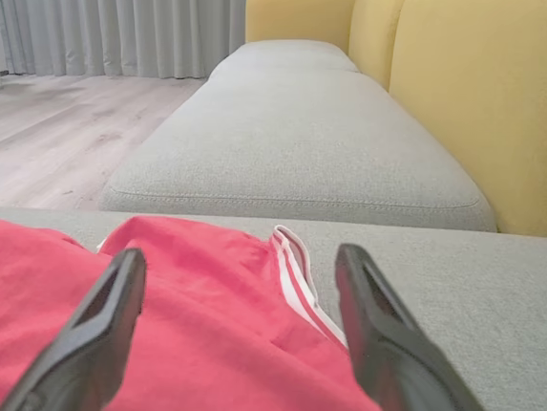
quick q: the spot at pixel (313, 191) under 0.3 m from the cam?
1: Yes 2: No
Answer:
2
Compute the depth of the spot at pixel (196, 362) in camera coordinates.
1: 0.21 m 2: 2.18 m 3: 1.00 m 4: 0.46 m
Answer:
1
Compare the depth of the spot at pixel (370, 13) and the spot at pixel (82, 72); which is closer to the camera?
1: the spot at pixel (82, 72) 2: the spot at pixel (370, 13)
Answer:
2
Is the spot at pixel (283, 10) further back in the scene than the spot at pixel (418, 385)?
1: Yes 2: No
Answer:
1
